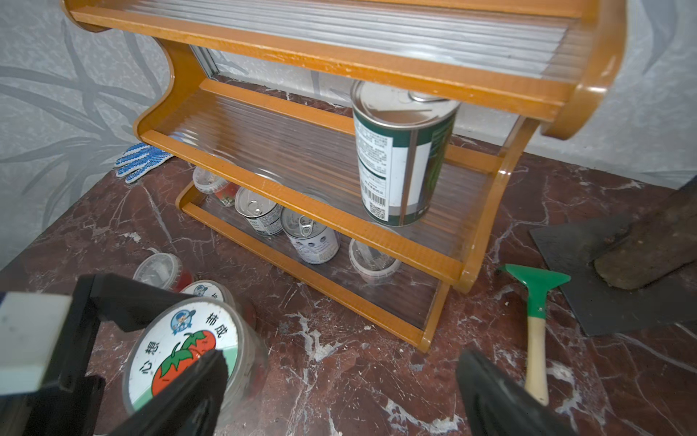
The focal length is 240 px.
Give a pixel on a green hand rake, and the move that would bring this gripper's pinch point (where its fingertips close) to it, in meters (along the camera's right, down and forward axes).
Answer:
(536, 301), offset (0.246, 0.045, 0.213)

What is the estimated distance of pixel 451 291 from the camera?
36.0cm

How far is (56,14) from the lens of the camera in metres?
0.494

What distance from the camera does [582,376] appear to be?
0.294 metres

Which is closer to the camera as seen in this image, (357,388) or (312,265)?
(357,388)

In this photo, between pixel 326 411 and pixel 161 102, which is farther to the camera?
pixel 161 102

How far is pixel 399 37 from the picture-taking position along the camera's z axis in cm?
16.8

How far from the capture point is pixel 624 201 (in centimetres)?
38.6

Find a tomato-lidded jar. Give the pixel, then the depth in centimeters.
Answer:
(180,351), 18.1 centimeters

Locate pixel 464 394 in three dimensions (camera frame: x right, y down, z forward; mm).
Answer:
(46, 61, 91)

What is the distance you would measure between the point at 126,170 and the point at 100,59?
0.243 meters

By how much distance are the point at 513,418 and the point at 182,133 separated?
45.4 cm

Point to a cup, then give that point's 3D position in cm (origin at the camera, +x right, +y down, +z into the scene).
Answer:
(160, 269), at (-27.5, 7.1, 37.5)

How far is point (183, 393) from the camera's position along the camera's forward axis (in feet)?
0.228

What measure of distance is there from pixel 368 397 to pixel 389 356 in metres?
0.054

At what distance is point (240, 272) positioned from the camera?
42.1 cm

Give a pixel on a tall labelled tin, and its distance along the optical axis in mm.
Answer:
(399, 159), 171 mm

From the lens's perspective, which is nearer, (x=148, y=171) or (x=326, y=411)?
(x=326, y=411)

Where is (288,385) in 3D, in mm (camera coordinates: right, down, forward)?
(-71, 210, 332)

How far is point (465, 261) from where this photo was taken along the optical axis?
208 millimetres

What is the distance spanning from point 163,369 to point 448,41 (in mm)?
286
